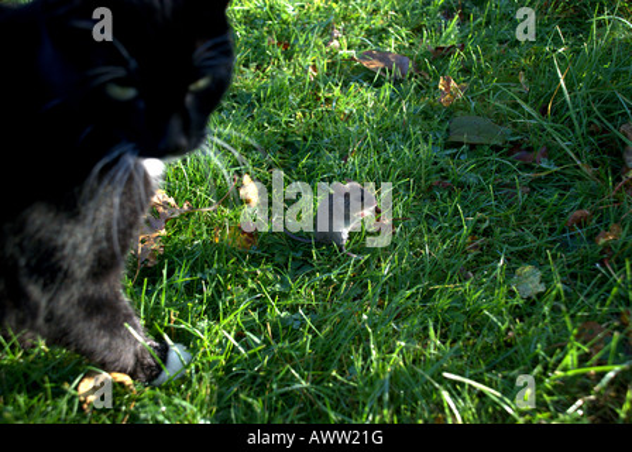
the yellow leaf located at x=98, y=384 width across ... 41mm
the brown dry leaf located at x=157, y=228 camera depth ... 803mm
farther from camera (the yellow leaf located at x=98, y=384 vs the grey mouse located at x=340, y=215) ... the grey mouse
